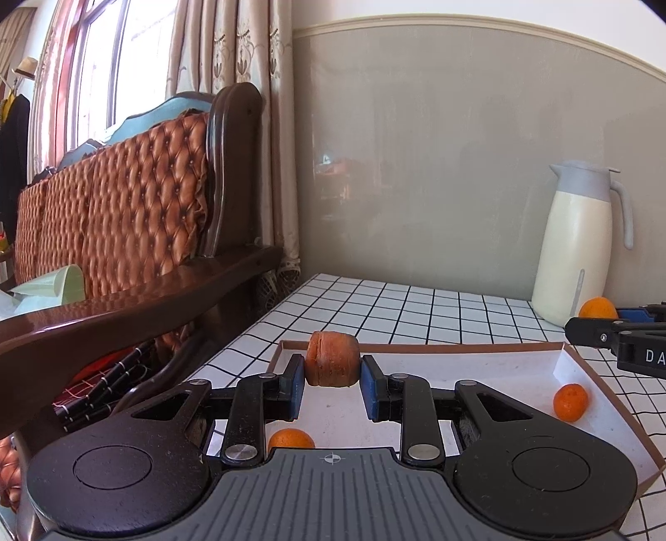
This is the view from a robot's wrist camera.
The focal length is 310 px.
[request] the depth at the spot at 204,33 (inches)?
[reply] 20.0 in or so.
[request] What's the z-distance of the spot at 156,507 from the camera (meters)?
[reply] The spot at 156,507 sits about 0.039 m away.
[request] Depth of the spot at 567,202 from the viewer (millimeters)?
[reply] Roughly 377 mm.
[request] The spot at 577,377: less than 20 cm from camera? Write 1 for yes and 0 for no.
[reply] 0
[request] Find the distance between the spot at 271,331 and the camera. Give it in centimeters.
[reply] Somewhere near 43.3 cm.
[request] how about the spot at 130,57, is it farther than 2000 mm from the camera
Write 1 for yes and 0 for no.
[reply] 0
